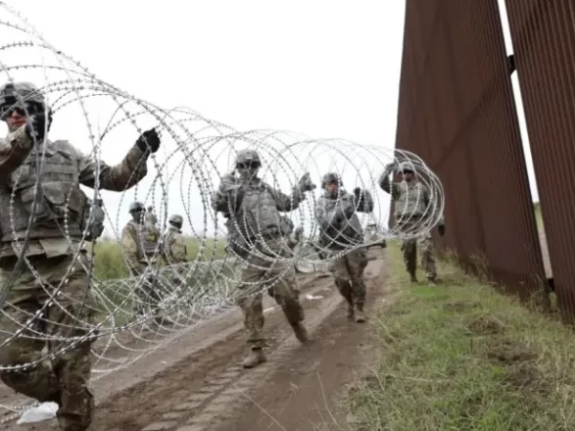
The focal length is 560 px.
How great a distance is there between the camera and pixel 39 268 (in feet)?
11.2

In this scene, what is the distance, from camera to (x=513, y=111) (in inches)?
200

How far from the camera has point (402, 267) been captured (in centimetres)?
1380

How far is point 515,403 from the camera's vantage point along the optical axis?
278 cm

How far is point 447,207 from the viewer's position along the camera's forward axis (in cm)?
1103

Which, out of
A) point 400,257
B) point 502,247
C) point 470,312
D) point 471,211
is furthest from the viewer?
point 400,257

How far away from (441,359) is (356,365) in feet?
3.43

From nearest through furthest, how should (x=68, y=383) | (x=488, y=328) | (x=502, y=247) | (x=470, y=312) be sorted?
(x=68, y=383), (x=488, y=328), (x=470, y=312), (x=502, y=247)

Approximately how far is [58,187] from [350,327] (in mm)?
4213

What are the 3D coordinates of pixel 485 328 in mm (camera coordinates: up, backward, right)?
(-900, -4488, 1574)

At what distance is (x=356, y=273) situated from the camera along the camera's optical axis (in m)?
7.24

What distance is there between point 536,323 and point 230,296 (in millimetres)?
2505

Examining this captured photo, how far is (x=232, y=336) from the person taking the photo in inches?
281

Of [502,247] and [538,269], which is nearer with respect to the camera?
[538,269]

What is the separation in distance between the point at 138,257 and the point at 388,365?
20.6 feet

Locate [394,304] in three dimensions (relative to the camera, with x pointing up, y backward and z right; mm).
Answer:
(-1165, -7403, 1404)

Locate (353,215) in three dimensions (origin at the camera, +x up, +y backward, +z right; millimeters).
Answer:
(-7, -7710, 900)

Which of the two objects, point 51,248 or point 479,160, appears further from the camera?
point 479,160

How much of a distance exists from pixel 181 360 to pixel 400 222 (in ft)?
14.6

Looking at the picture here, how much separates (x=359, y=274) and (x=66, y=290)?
4.53 meters

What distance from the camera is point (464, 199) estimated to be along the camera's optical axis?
8.88 metres

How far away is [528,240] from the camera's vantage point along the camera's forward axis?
5190 millimetres

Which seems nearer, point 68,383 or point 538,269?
point 68,383
